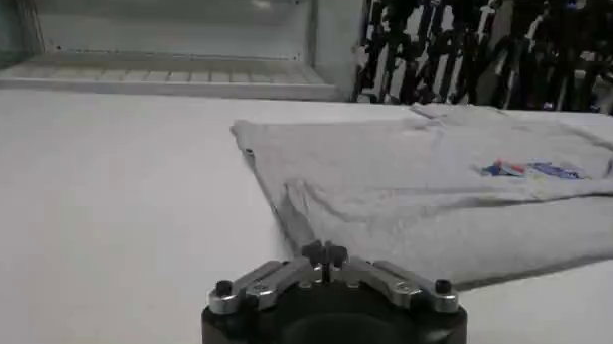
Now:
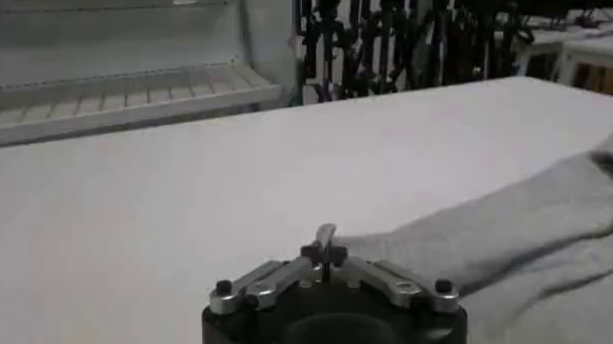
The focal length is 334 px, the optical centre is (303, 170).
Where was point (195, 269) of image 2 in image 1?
[220, 218]
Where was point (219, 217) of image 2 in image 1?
[253, 181]
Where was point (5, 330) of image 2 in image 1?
[42, 231]
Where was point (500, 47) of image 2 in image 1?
[579, 87]
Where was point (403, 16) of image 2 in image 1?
[474, 39]
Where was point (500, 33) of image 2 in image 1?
[582, 73]
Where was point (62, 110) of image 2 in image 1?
[134, 76]
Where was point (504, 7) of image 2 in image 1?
[592, 46]
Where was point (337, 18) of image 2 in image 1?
[405, 30]
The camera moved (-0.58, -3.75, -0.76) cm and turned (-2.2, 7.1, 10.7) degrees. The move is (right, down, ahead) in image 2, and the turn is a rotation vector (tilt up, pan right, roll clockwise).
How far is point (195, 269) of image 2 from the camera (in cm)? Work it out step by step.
In image 1: (220, 218)
Lens distortion: small
With the camera's turn undone = (220, 218) rotated by (2.2, -7.1, -10.7) degrees = (185, 226)
Parallax in y = 226 - 269 = -43 px
Pixels from centre = 226 - 170 = 56 px
Depth = (focal length · move down - pixels from centre · move ahead) / parallax = (334 · (-3.75) - 56 · (-0.76)) / (-43) = (-1252.5 - (-42.56)) / (-43) = -1209.94 / (-43) = 28.1 cm
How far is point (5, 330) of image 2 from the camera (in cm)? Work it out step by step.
In image 1: (42, 231)
Lens distortion: small
With the camera's turn undone = (42, 231) rotated by (2.2, -7.1, -10.7) degrees = (-12, 280)
Parallax in y = 280 - 330 = -50 px
Pixels from centre = 280 - 170 = 110 px
Depth = (focal length · move down - pixels from centre · move ahead) / parallax = (334 · (-3.75) - 110 · (-0.76)) / (-50) = (-1252.5 - (-83.6)) / (-50) = -1168.9 / (-50) = 23.4 cm
